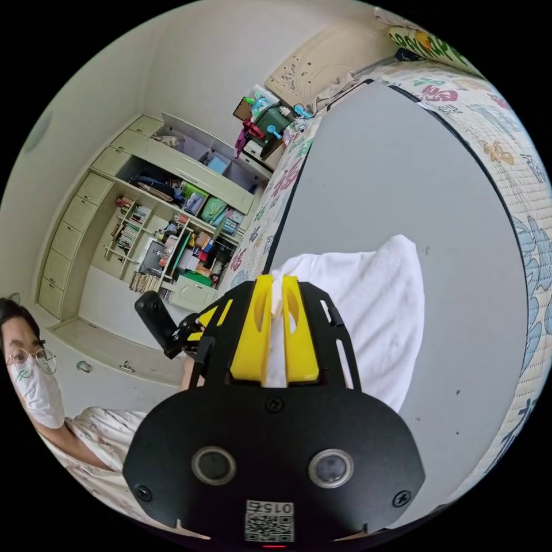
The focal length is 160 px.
lens-to-surface at 219,150 distance: 2.39m
direct distance the surface at 236,336–the surface at 330,343: 0.04m
which nearer the surface at 236,336 vs the surface at 186,228: the surface at 236,336
sensor-to-surface at 337,270 distance: 0.25m
